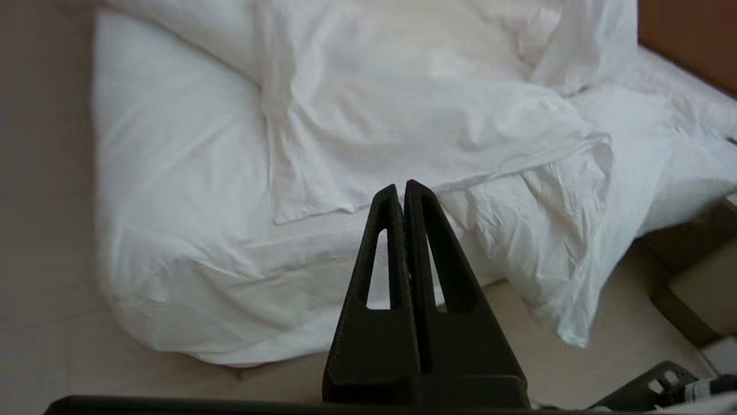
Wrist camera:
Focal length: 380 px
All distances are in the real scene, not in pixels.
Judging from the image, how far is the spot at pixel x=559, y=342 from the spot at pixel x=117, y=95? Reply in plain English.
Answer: Straight line: 50.6 inches.
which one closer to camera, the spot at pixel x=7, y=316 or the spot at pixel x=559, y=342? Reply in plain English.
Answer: The closer one is the spot at pixel x=7, y=316.
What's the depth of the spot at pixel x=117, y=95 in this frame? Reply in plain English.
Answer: Looks like 22.0 inches.
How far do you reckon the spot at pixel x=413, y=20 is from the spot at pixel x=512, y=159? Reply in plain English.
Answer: My estimate is 26.7 inches.
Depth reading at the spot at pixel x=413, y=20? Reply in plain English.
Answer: The depth is 41.7 inches.
